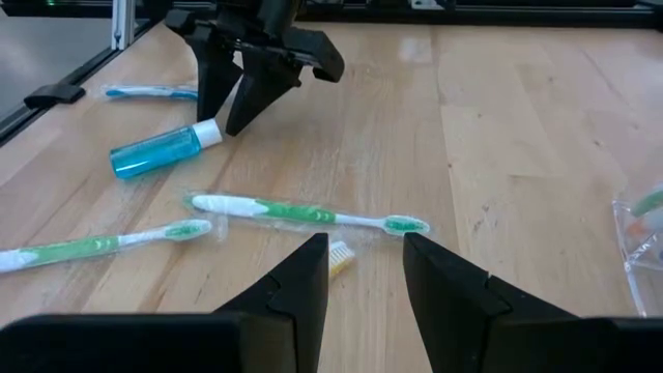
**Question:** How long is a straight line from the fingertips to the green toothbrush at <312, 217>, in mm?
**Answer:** 135 mm.

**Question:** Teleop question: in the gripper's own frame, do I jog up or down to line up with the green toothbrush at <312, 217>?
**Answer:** Down.

